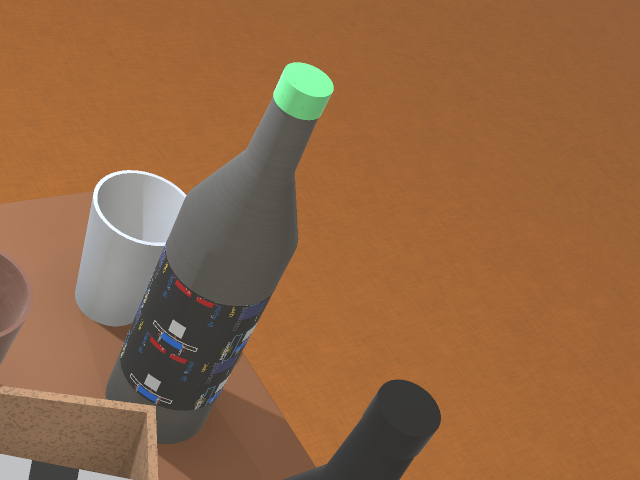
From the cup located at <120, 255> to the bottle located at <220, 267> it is 14 cm.
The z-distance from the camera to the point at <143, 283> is 82 cm.
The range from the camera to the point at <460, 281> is 211 cm.
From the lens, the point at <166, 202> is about 85 cm away.
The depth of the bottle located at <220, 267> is 69 cm.
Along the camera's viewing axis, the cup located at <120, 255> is 80 cm out.
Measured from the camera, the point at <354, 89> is 243 cm away.
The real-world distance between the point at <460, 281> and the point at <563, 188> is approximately 49 cm.
